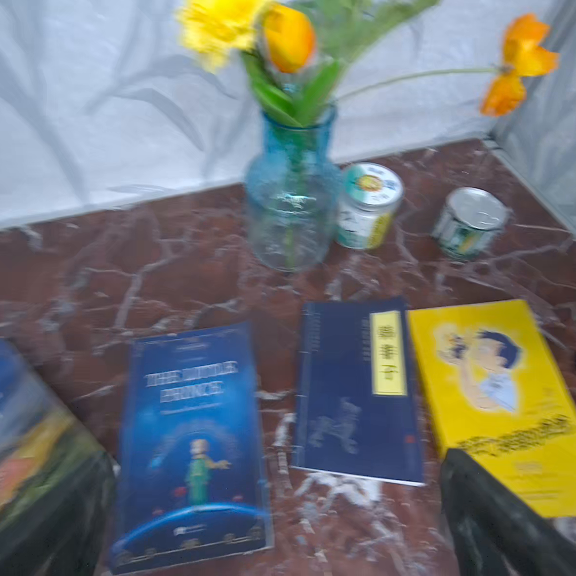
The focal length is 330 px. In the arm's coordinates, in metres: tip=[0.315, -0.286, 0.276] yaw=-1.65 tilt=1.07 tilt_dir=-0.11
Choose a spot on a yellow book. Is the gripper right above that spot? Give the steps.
Yellow book: pixel (503, 410)
Where the gripper would land: (263, 502)
Error right in the picture ~ 0.263 m
Error up in the picture ~ 0.078 m
Picture right, in the arm's axes = (cos(yaw), sin(yaw)) = (cos(-1.65), sin(-1.65)) = (-0.079, -0.997)
Picture up, in the arm's axes = (-sin(yaw), cos(yaw)) = (0.997, -0.079)
Move = error right * picture right + error up * picture up = 0.263 * (-0.079, -0.997) + 0.078 * (0.997, -0.079) = (0.057, -0.268) m
Target = tip + move = (0.315, -0.286) + (0.057, -0.268) = (0.372, -0.554) m
Distance to move = sqrt(0.057**2 + (-0.268)**2) = 0.274 m
Lined up (within 0.02 m)? 0.274 >= 0.02, so no
